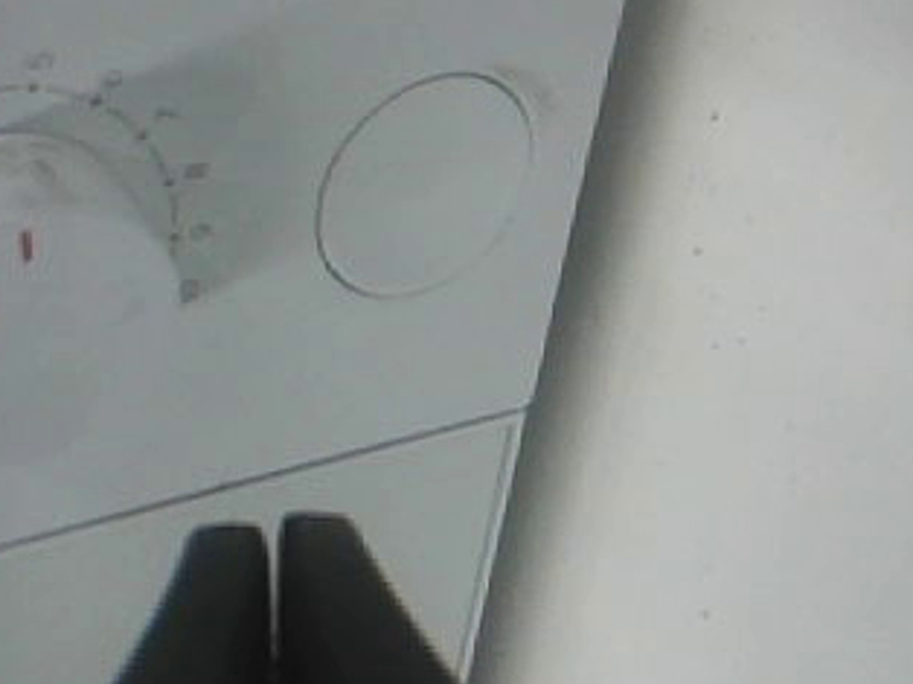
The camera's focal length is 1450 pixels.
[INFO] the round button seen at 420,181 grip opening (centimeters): 3.5
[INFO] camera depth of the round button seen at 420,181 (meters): 0.200
